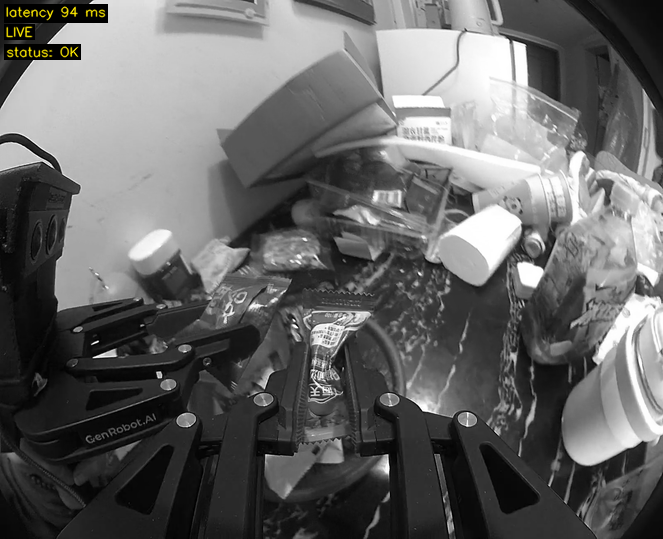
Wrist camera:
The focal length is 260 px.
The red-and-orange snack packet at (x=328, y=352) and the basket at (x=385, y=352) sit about 91 millimetres from each other.
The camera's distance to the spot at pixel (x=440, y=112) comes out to 415 millimetres.
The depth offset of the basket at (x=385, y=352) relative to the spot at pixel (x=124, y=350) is -44 millimetres.
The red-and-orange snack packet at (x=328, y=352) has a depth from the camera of 113 millimetres.
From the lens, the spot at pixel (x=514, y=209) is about 305 millimetres away.
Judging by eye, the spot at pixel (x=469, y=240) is 268 millimetres from the camera.
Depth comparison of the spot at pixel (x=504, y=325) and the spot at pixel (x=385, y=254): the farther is the spot at pixel (x=385, y=254).
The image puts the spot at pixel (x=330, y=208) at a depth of 377 millimetres.
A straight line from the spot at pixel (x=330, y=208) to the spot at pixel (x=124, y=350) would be 349 millimetres long.
